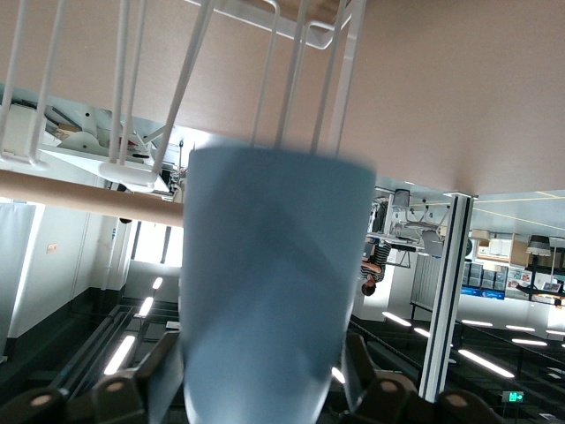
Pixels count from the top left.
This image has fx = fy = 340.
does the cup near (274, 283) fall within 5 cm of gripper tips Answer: No
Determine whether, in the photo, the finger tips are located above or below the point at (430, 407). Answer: Above
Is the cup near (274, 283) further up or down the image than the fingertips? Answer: Up
